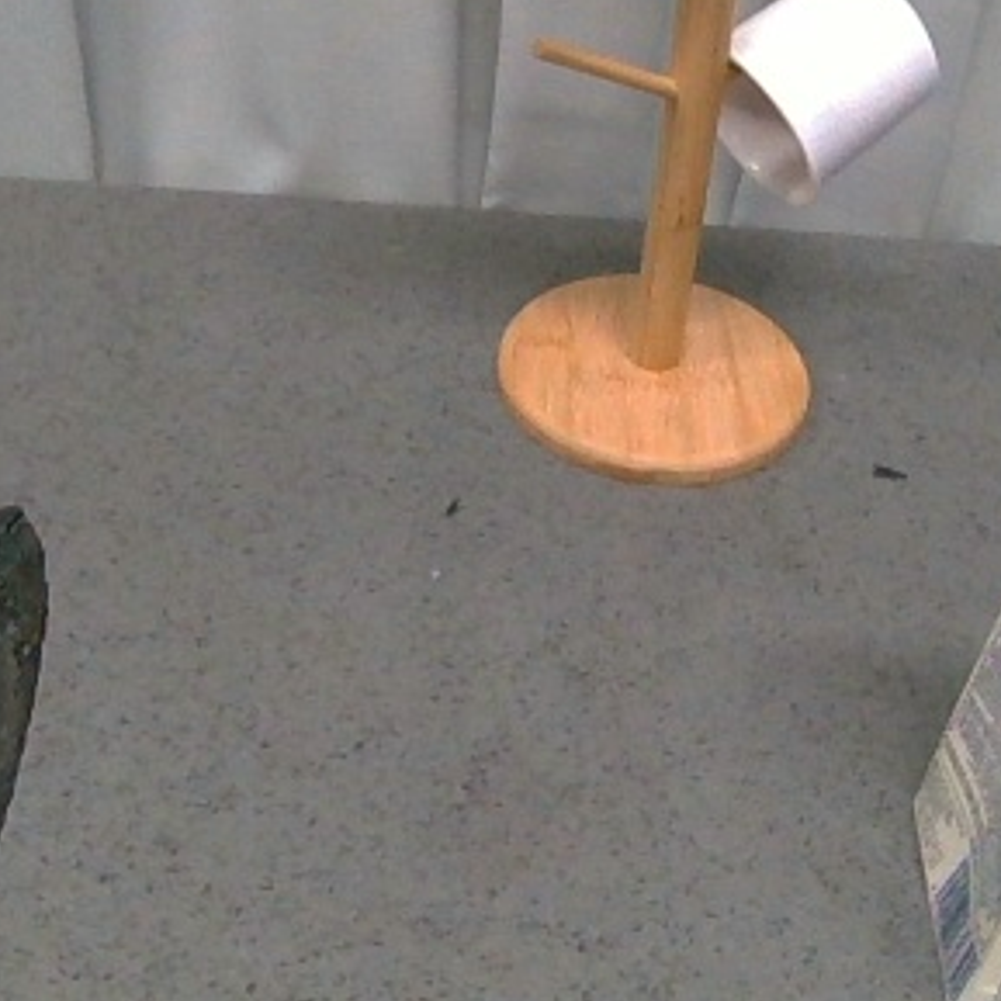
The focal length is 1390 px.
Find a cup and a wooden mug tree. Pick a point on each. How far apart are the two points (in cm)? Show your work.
Cup: at (836, 60), depth ≈ 50.2 cm
Wooden mug tree: at (649, 375), depth ≈ 57.6 cm
Gap in the image plane ≈ 13.2 cm
Depth gap = 57.6 - 50.2 = 7.4 cm
Total distance = √(gap in the image plane² + depth gap²) = √(13.2² + 7.4²) = 15.1 cm
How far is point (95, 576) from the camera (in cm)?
48.1
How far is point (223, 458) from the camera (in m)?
0.54
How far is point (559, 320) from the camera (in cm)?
60.3
